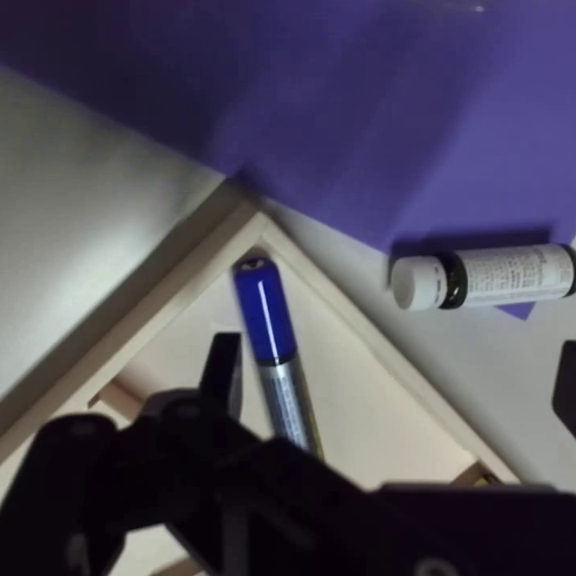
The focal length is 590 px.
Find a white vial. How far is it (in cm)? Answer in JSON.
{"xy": [490, 276], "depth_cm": 23.2}
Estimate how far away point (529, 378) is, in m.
0.288
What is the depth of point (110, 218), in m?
0.208
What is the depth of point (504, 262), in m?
0.235
